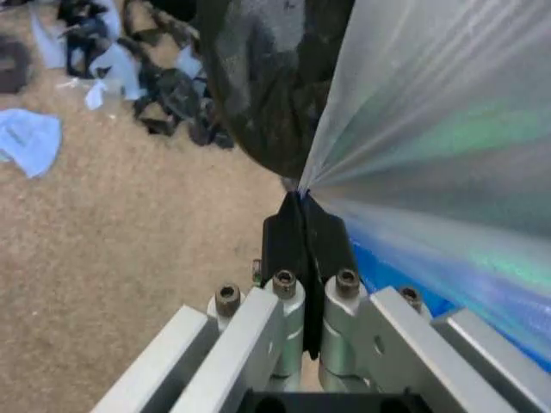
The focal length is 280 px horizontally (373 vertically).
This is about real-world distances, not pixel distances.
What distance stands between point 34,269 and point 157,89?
21.8 centimetres

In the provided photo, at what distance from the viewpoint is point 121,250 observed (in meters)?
0.33

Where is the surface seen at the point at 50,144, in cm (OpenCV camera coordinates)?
(-24.5, -5.2, 30.3)

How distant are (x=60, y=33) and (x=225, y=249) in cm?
28.3

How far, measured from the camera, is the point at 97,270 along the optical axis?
0.31m

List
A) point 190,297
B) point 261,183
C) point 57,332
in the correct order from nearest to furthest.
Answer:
point 57,332
point 190,297
point 261,183

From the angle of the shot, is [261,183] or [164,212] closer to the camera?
[164,212]

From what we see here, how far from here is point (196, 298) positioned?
37.0 centimetres

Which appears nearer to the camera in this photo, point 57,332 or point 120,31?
point 57,332

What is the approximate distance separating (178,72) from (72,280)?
254mm

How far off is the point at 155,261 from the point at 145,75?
0.19 m

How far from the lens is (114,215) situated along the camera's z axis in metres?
0.33

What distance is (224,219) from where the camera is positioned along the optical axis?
0.42 meters

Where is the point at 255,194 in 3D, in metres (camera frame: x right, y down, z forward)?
(-0.031, -0.016, 0.468)

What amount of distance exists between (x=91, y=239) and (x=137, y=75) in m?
0.17

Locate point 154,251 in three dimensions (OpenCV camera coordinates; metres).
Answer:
(-0.149, 0.041, 0.348)

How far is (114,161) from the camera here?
0.34 metres

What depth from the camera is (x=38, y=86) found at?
0.31 metres

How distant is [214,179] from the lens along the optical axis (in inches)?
16.70

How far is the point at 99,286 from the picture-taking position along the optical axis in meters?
0.30

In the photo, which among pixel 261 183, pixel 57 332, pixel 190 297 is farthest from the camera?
pixel 261 183

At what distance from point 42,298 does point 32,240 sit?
4.5 cm

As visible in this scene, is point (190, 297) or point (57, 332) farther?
point (190, 297)
